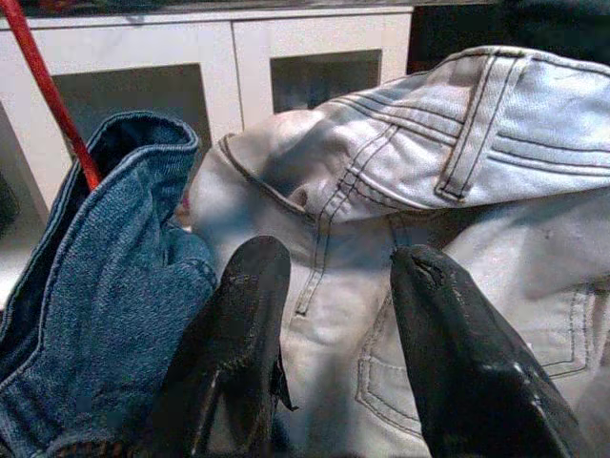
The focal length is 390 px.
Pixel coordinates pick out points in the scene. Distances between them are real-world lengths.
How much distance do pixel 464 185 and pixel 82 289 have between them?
12.2 cm

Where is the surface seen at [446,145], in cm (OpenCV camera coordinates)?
(4.9, -2.9, 13.5)

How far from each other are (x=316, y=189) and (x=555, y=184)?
0.279 ft

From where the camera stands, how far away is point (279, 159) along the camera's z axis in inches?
6.83

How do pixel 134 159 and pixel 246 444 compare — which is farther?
pixel 134 159

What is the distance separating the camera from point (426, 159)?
0.138m

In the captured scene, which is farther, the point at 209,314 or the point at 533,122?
the point at 533,122

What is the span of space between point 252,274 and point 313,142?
98 mm

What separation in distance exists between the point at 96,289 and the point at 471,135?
12.5 cm

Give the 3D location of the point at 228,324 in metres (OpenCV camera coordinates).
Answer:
(-0.013, 0.016, 0.066)

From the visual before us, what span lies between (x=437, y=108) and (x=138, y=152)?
4.01 inches

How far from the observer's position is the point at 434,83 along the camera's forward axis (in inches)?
5.76

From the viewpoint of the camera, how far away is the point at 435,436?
68 mm

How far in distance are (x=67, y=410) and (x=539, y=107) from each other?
0.168 meters

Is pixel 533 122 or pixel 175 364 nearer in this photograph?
pixel 175 364

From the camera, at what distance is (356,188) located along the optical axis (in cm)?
15.1

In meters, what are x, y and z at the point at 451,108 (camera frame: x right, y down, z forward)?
(0.051, -0.043, 0.136)

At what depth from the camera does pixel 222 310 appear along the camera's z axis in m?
0.069

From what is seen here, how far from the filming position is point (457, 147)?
0.132 m

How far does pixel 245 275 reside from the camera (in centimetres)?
7.7

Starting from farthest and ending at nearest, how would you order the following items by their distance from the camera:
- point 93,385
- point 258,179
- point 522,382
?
point 258,179
point 93,385
point 522,382

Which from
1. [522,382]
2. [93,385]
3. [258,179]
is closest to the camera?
[522,382]

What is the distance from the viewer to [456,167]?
0.432 ft
